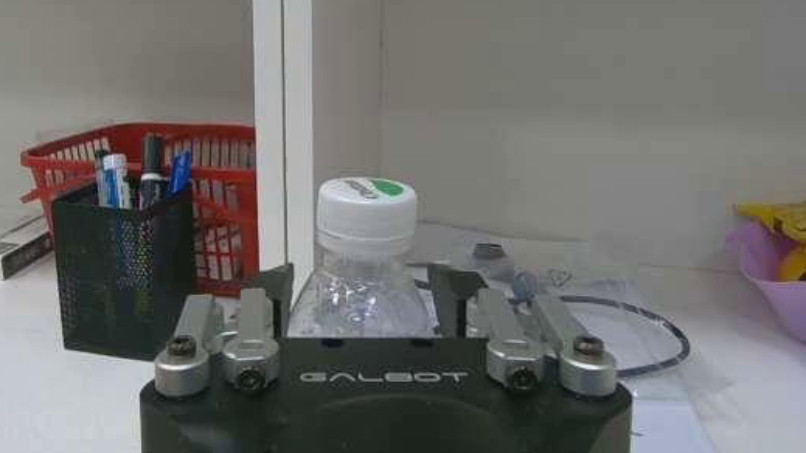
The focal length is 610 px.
Q: Which one is farther, camera-wise: the pens near (152, 162) or the bottle near (365, 275)?
A: The pens.
Q: the holder near (125, 272), width
Report lengths in m.
A: 0.10 metres.
